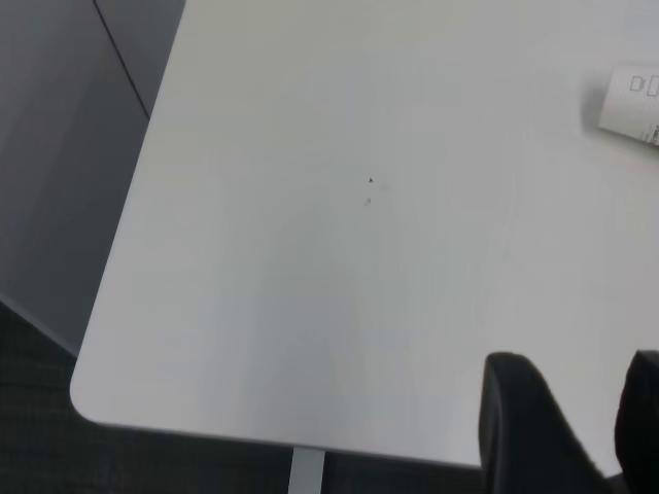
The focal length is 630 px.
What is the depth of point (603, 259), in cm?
51.6
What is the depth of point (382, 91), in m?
0.606
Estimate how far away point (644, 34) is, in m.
0.629
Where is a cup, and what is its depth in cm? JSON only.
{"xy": [633, 102], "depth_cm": 52.3}
